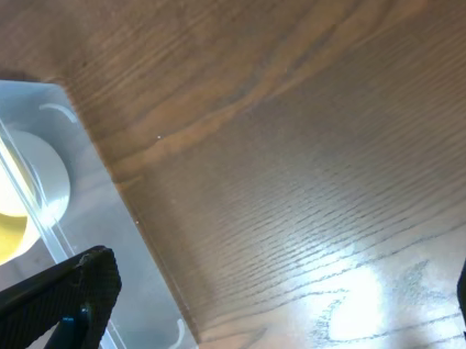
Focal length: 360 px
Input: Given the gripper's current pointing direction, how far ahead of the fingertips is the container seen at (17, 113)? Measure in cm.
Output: Approximately 18.6 centimeters.
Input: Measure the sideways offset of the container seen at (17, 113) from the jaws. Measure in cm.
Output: Left 20.7 centimeters.
